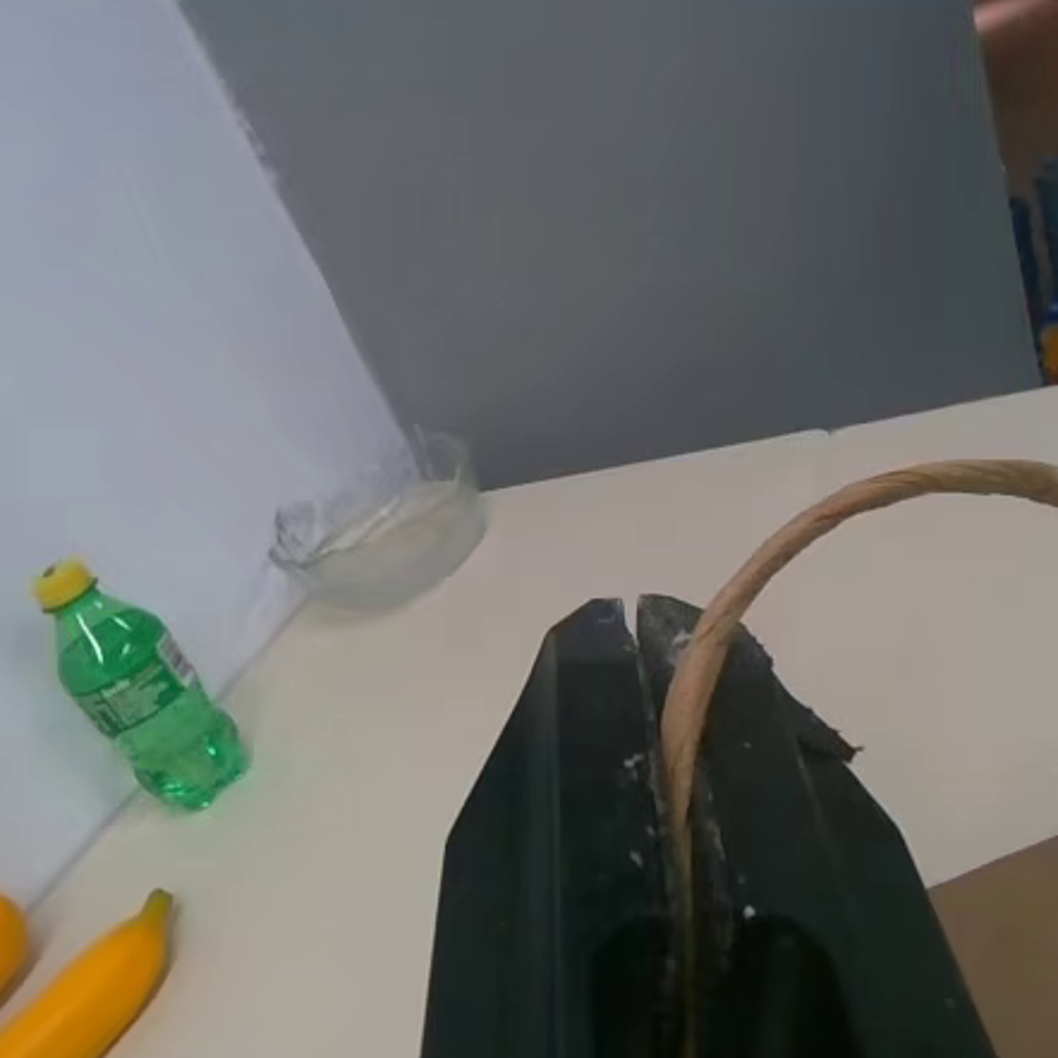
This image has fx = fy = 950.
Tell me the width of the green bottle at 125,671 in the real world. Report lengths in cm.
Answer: 5.8 centimetres
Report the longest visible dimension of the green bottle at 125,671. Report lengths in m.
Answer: 0.163 metres
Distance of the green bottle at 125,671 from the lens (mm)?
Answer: 511 millimetres
